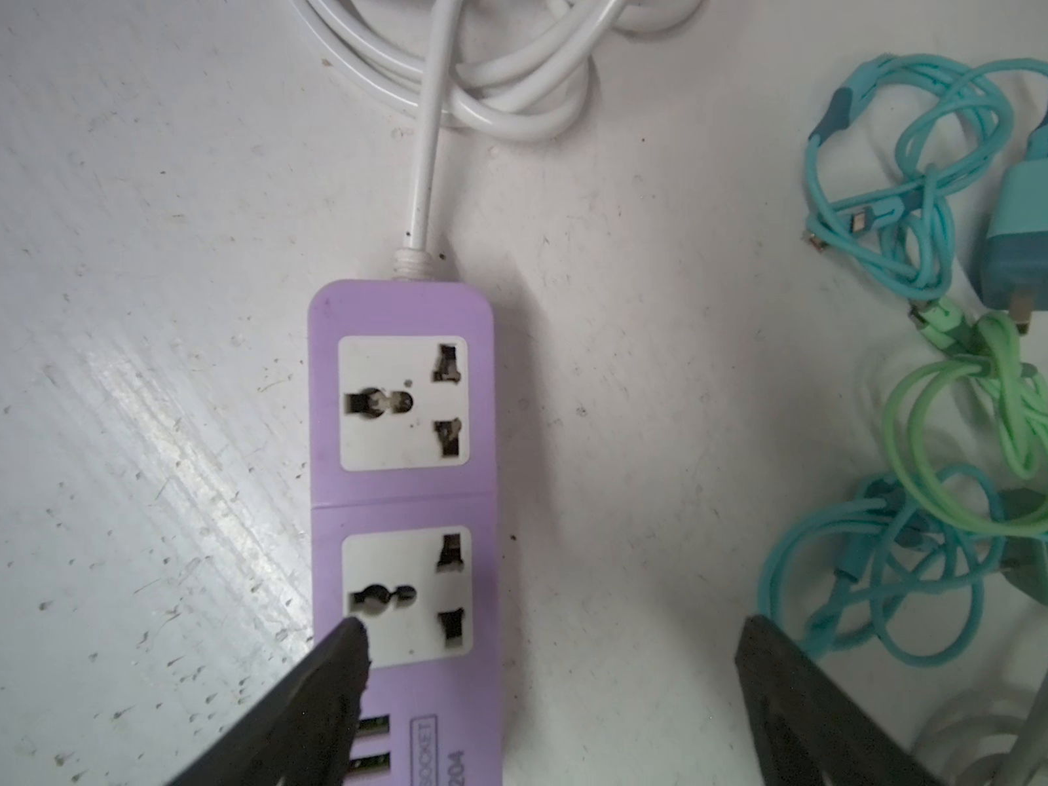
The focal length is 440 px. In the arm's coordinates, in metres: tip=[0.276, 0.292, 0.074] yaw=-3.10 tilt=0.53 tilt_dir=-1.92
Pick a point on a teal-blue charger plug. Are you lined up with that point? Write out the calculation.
Teal-blue charger plug: pixel (1037, 230)
Where the gripper would land: (514, 542)
Offset right in the image ≈ 0.198 m
Offset up in the image ≈ 0.107 m
Image right, in the arm's axes = (cos(yaw), sin(yaw)) = (cos(-3.10), sin(-3.10)) = (-0.999, -0.042)
Image up, in the arm's axes = (-sin(yaw), cos(yaw)) = (0.042, -0.999)
Move = offset right × image right + offset up × image up = 0.198 × (-0.999, -0.042) + 0.107 × (0.042, -0.999) = (-0.193, -0.115) m
New position = tip + move = (0.276, 0.292) + (-0.193, -0.115) = (0.083, 0.177) m
Distance to move = √((-0.193)² + (-0.115)²) = 0.225 m
Lined up (within 0.02 m)? 0.225 ≥ 0.02, so no
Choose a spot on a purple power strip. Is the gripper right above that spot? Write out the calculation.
Purple power strip: pixel (439, 699)
Where the gripper would land: (514, 542)
Offset right in the image ≈ -0.024 m
Offset up in the image ≈ -0.030 m
Image right, in the arm's axes = (cos(yaw), sin(yaw)) = (cos(-3.10), sin(-3.10)) = (-0.999, -0.042)
Image up, in the arm's axes = (-sin(yaw), cos(yaw)) = (0.042, -0.999)
Move = offset right × image right + offset up × image up = -0.024 × (-0.999, -0.042) + (-0.030) × (0.042, -0.999) = (0.023, 0.031) m
New position = tip + move = (0.276, 0.292) + (0.023, 0.031) = (0.299, 0.323) m
Distance to move = √(0.023² + 0.031²) = 0.039 m
Lined up (within 0.02 m)? 0.039 ≥ 0.02, so no
